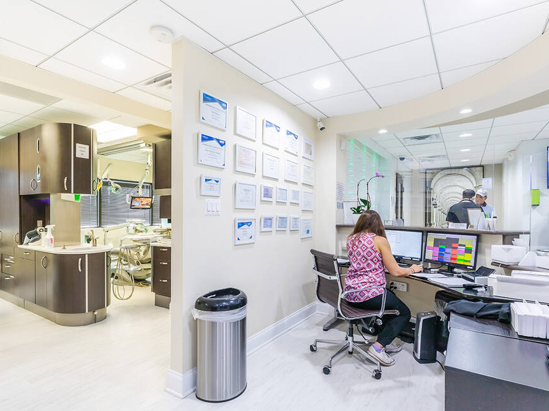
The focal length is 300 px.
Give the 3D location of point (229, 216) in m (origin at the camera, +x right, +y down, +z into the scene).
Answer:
(-0.38, 0.09, 2.55)

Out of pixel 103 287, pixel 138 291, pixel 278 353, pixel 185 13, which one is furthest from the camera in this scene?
pixel 138 291

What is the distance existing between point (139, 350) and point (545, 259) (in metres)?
3.50

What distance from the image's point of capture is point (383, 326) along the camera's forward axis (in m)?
2.72

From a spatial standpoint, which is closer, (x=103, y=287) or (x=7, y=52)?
(x=7, y=52)

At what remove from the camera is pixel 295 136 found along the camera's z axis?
11.2ft

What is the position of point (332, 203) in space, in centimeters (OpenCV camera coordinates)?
(72, -2, 375)

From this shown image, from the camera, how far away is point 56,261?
11.3ft

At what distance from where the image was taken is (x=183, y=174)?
7.06 ft

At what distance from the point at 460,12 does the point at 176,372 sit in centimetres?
301

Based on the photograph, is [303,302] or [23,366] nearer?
[23,366]

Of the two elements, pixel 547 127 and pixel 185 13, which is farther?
pixel 547 127

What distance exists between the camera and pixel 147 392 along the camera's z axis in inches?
85.1

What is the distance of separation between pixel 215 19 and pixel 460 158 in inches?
208

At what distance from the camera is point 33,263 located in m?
3.79

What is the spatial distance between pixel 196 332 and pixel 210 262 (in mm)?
512

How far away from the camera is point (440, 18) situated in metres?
1.87

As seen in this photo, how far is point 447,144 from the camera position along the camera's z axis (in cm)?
493

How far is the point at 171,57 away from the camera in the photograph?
2460mm

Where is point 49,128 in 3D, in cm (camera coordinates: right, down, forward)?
(-272, -93, 372)

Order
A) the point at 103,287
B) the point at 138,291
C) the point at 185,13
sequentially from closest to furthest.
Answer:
1. the point at 185,13
2. the point at 103,287
3. the point at 138,291

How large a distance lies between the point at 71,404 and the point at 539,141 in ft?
21.6

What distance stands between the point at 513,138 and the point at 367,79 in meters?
3.41
